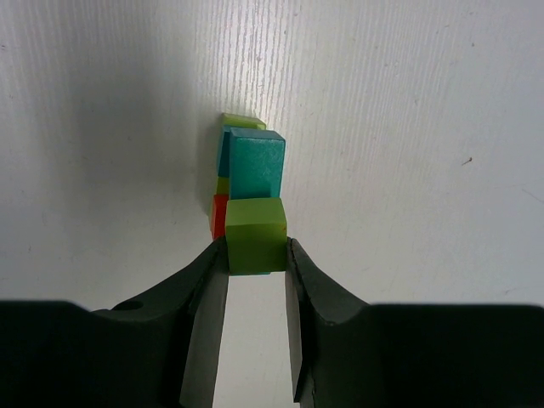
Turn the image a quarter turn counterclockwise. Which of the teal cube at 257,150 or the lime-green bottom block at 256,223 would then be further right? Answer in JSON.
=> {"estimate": "the lime-green bottom block"}
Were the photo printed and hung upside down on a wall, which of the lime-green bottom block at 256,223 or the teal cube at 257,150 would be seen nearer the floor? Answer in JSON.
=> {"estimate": "the teal cube"}
